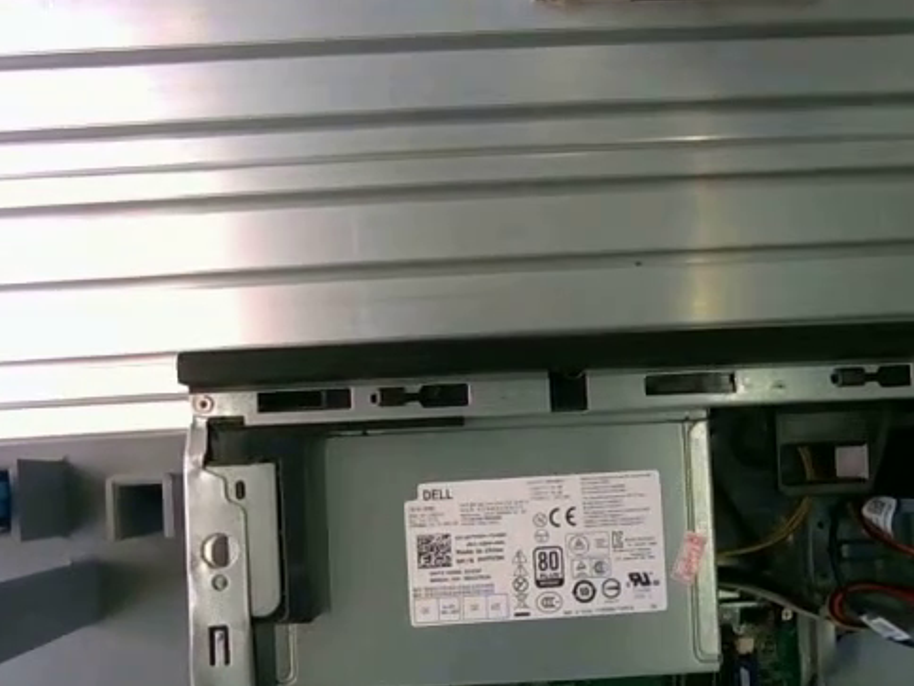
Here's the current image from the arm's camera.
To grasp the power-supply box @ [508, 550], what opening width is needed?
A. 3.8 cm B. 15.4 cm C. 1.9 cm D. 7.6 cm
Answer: D. 7.6 cm
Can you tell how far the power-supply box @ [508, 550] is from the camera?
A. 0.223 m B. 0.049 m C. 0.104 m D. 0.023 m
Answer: A. 0.223 m
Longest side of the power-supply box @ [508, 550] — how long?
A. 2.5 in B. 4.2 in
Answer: B. 4.2 in
